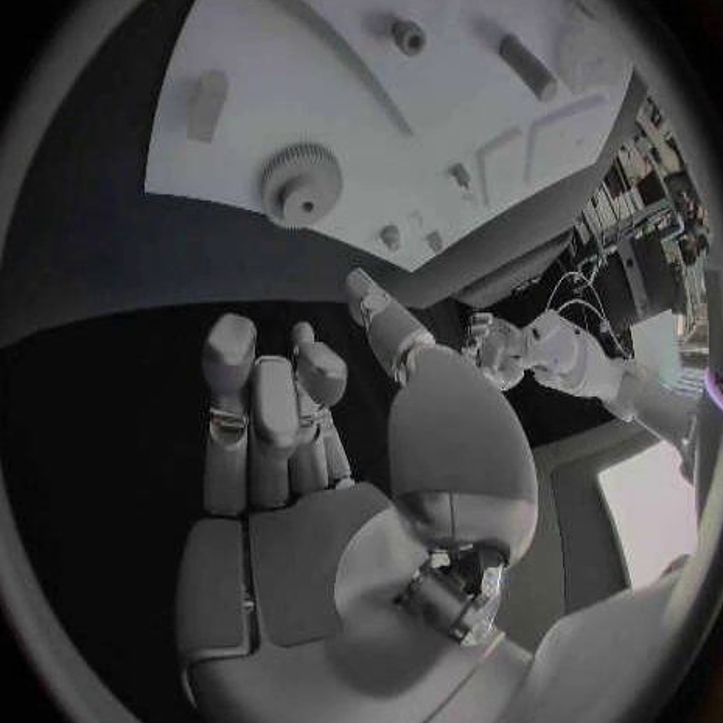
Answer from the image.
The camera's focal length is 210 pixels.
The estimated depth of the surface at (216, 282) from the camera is 18.5 centimeters.
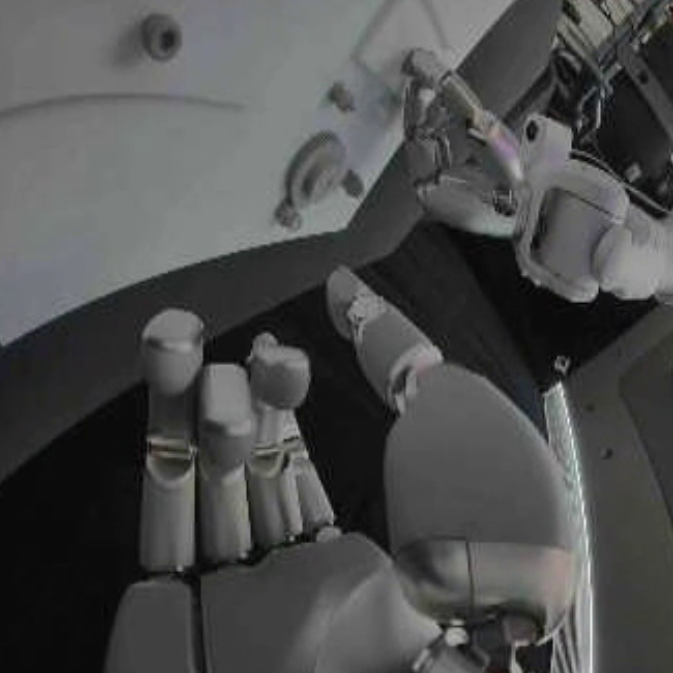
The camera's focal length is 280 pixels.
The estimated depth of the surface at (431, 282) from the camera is 187.8 centimeters.
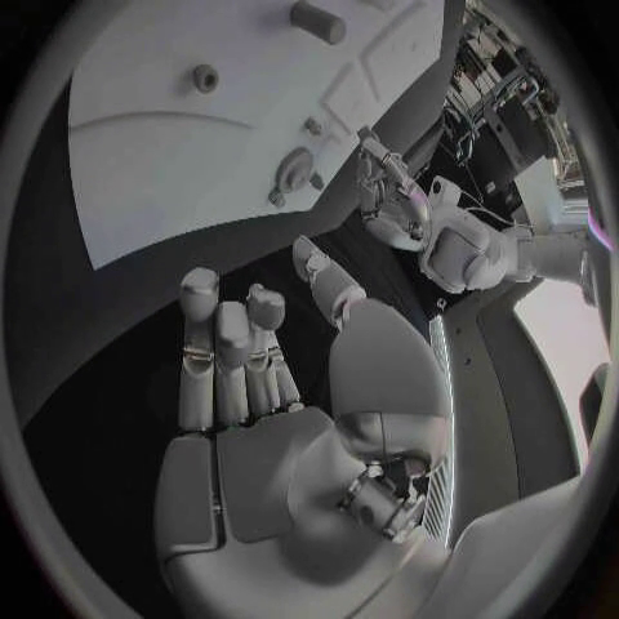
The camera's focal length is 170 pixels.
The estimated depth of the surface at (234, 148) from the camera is 12.8 centimeters.
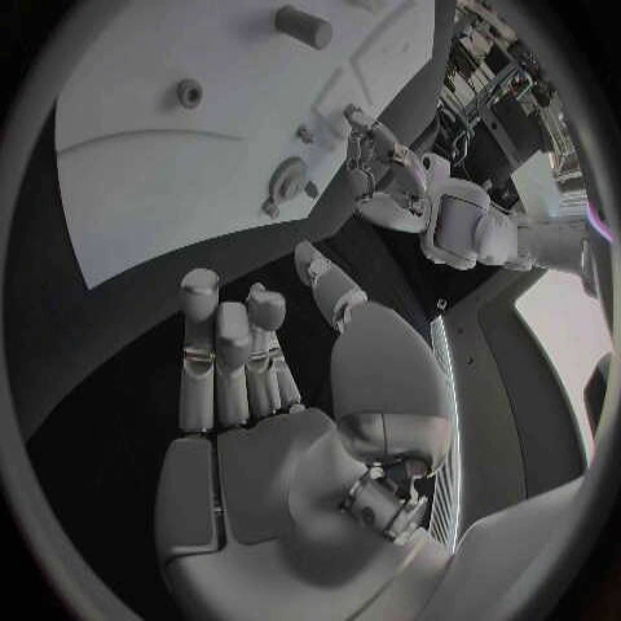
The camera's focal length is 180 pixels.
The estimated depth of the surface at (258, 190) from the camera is 19.7 centimeters.
